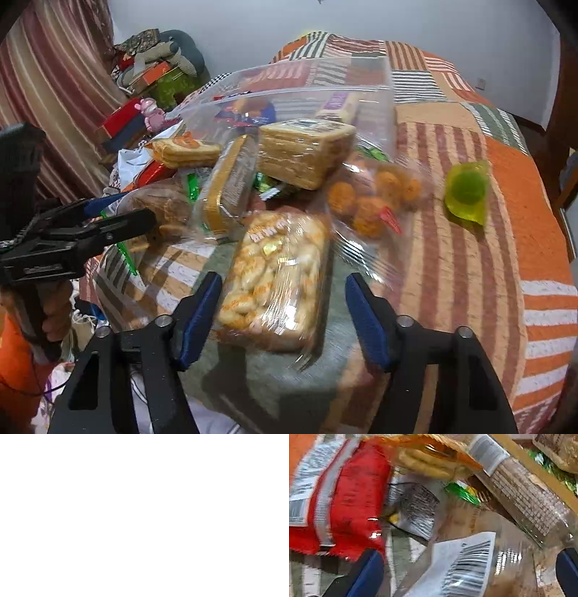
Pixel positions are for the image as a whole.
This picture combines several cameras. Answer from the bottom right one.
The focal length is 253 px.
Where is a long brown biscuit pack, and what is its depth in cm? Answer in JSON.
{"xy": [528, 498], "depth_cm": 15.8}
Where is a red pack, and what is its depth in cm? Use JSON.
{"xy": [348, 502], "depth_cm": 12.5}
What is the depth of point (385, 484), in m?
0.147
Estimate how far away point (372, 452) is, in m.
0.153
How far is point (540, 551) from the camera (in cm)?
15.3
